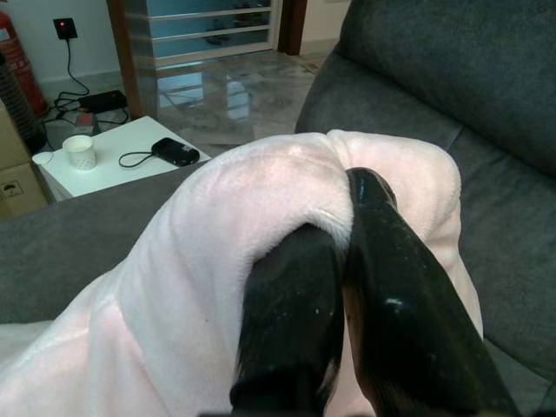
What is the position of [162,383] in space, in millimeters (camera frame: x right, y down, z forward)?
(-37, 57, 110)

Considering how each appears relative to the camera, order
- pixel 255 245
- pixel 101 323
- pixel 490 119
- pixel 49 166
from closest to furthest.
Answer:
pixel 255 245, pixel 101 323, pixel 490 119, pixel 49 166

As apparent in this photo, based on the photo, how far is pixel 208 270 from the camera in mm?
76

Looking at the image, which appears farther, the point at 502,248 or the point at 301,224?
the point at 502,248

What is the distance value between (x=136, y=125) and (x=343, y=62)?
738mm

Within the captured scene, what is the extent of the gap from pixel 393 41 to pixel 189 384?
503 mm

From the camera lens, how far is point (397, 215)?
6.7 centimetres

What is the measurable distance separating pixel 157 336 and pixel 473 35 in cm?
45.8

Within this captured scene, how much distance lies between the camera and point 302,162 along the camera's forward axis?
0.243ft

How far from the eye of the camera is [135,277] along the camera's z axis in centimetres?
10.8

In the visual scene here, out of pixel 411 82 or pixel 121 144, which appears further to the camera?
pixel 121 144

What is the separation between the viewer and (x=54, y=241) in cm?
45.4

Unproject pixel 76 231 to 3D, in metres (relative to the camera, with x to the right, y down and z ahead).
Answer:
(-0.270, 0.038, 0.468)

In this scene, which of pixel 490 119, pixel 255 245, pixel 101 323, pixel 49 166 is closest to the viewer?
pixel 255 245

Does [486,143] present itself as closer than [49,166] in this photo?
Yes

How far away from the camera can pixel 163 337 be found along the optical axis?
4.10 inches

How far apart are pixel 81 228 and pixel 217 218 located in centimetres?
47.6

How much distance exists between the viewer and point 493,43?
15.34 inches

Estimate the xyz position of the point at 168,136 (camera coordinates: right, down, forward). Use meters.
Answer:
(-0.335, -0.200, 1.063)

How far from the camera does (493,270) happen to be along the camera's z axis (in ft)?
1.420

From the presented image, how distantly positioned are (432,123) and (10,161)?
113.8 centimetres

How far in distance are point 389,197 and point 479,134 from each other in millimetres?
447

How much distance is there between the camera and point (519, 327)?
0.422m
